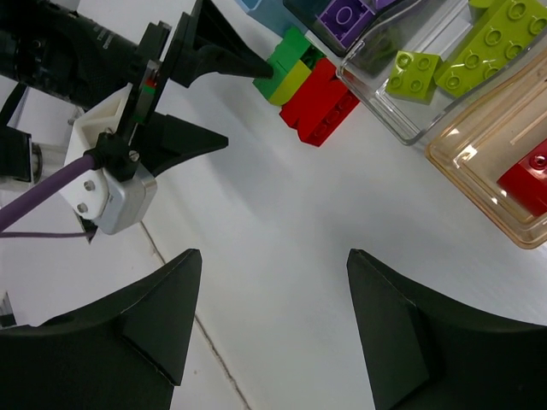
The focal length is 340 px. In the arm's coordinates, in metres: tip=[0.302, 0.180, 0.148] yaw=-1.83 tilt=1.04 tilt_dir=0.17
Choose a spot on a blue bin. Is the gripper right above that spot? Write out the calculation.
Blue bin: pixel (270, 13)
Where the gripper would land: (386, 241)
Offset right in the picture ≈ -0.075 m
Offset up in the picture ≈ 0.194 m
Picture right, in the arm's axes = (cos(yaw), sin(yaw)) = (cos(-1.83), sin(-1.83)) = (-0.256, -0.967)
Picture up, in the arm's axes = (-sin(yaw), cos(yaw)) = (0.967, -0.256)
Move = offset right × picture right + offset up × picture up = -0.075 × (-0.256, -0.967) + 0.194 × (0.967, -0.256) = (0.207, 0.023) m
Goal = tip + move = (0.302, 0.180) + (0.207, 0.023) = (0.509, 0.203) m
Length of the move = √(0.207² + 0.023²) = 0.208 m
Lined up (within 0.02 m)? 0.208 ≥ 0.02, so no
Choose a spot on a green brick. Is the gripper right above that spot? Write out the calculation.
Green brick: pixel (411, 81)
Where the gripper would land: (386, 241)
Offset right in the picture ≈ 0.030 m
Offset up in the picture ≈ 0.120 m
Picture right, in the arm's axes = (cos(yaw), sin(yaw)) = (cos(-1.83), sin(-1.83)) = (-0.256, -0.967)
Picture up, in the arm's axes = (-sin(yaw), cos(yaw)) = (0.967, -0.256)
Move = offset right × picture right + offset up × picture up = 0.030 × (-0.256, -0.967) + 0.120 × (0.967, -0.256) = (0.108, -0.060) m
Goal = tip + move = (0.302, 0.180) + (0.108, -0.060) = (0.410, 0.120) m
Length of the move = √(0.108² + (-0.060)²) = 0.124 m
Lined up (within 0.02 m)? 0.124 ≥ 0.02, so no
